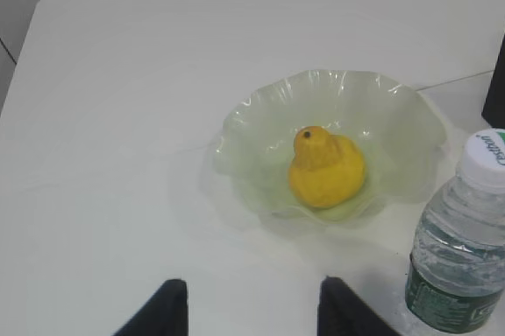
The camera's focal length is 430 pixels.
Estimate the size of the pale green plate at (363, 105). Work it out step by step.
Physical size: about 21.1 cm
Edge pixels: (220, 142), (435, 149)
Apparent size = sqrt((435 - 220)^2 + (149 - 142)^2) = 215 px
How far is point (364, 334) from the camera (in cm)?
8.8
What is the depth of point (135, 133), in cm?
56.8
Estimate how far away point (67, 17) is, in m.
0.84
